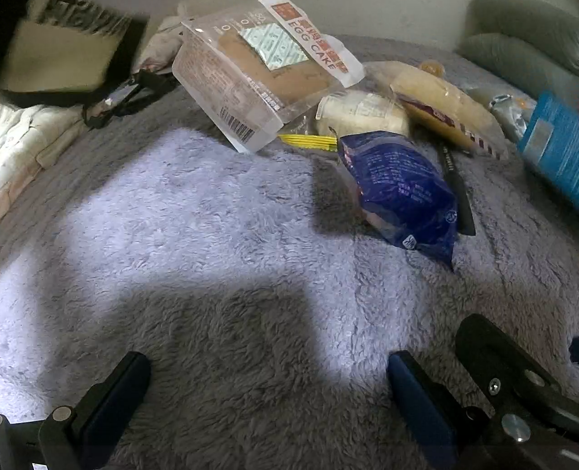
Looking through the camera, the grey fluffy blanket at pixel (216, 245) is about 139 millimetres away.
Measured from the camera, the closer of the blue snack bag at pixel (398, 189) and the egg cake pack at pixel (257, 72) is the blue snack bag.
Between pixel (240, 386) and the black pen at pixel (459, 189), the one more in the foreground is pixel (240, 386).
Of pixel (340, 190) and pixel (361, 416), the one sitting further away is pixel (340, 190).
